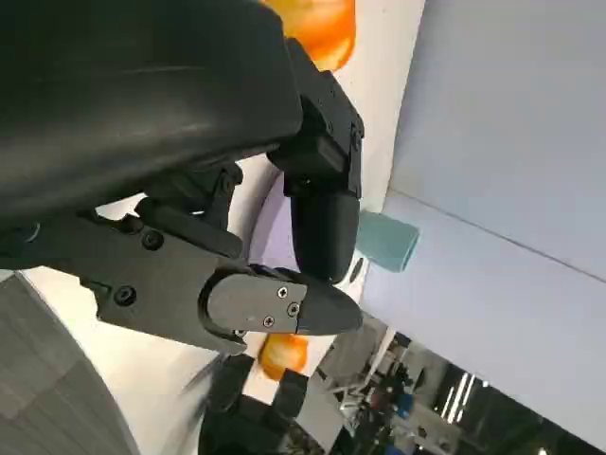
### Checking: how far is pixel (548, 388) from my camera right now?
a) 1.170 m
b) 2.895 m
c) 1.841 m
d) 0.744 m
d)

### How much more depth does pixel (99, 437) have than pixel (409, 69)?
a) 2.179 m
b) 0.746 m
c) 1.067 m
d) 1.525 m
b)

### How far away from the viewer does pixel (412, 227) sit?
a) 0.343 m
b) 1.060 m
c) 0.195 m
d) 0.603 m
d)

### Range to pixel (466, 434)?
a) 1.974 m
b) 1.080 m
c) 3.608 m
c)

### distance from camera to pixel (465, 275)?
a) 0.443 m
b) 0.725 m
c) 1.945 m
d) 1.188 m
b)

### Pixel (542, 382) — depth?
a) 0.353 m
b) 0.747 m
b)

